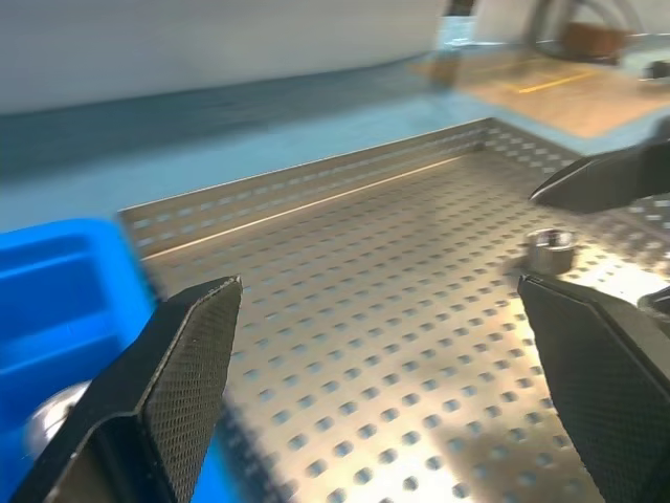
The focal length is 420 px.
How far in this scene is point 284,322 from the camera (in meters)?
0.249

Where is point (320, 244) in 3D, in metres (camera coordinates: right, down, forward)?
(-0.012, -0.007, 0.312)

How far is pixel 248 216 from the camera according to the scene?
323mm

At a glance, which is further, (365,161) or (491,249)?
(365,161)

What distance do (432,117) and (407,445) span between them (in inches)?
18.50

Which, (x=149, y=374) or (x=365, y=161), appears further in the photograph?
(x=365, y=161)

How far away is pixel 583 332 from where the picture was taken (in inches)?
3.06

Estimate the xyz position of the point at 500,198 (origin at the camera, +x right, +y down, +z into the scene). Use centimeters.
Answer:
(15.8, -5.4, 39.3)

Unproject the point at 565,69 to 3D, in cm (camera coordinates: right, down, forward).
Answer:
(49.9, -40.4, 88.2)

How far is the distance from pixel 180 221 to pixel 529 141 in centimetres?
36.3

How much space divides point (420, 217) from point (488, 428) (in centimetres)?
19.1

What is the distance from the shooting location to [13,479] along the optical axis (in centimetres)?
15.1

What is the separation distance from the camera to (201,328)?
0.079 metres

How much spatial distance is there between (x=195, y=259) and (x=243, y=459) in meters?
0.150

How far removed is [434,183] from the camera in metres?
0.404

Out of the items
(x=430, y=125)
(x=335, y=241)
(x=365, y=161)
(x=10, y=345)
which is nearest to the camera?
(x=10, y=345)

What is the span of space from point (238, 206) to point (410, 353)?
0.171 meters

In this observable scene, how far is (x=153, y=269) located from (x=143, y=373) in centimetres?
23.7

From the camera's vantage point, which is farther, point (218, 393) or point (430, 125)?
point (430, 125)

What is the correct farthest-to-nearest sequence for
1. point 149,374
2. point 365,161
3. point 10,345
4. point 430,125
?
1. point 430,125
2. point 365,161
3. point 10,345
4. point 149,374

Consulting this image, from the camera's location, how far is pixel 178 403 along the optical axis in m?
0.067

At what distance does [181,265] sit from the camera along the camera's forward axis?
28.3 cm

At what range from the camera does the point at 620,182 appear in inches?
7.70
